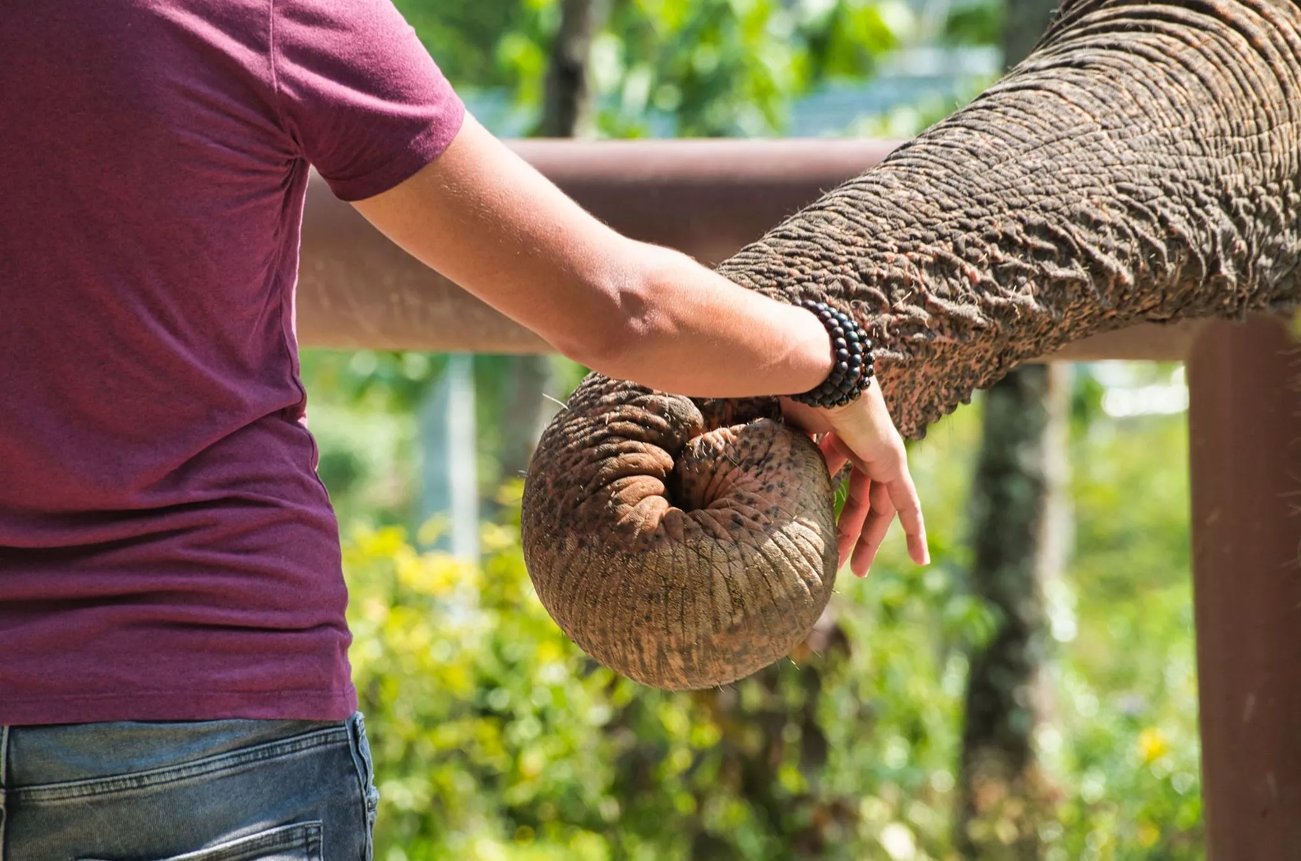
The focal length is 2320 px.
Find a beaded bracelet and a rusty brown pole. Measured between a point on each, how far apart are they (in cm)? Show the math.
Beaded bracelet: at (843, 359), depth ~ 165.8 cm
Rusty brown pole: at (624, 198), depth ~ 233.5 cm
Gap across the image ~ 24.7 cm
Depth gap = 233.5 - 165.8 = 67.7 cm
Total distance = sqrt(gap across the image**2 + depth gap**2) = sqrt(24.7**2 + 67.7**2) = 72.1 cm
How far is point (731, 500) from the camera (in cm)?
159.5
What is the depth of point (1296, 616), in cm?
224.4
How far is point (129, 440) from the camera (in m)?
1.528
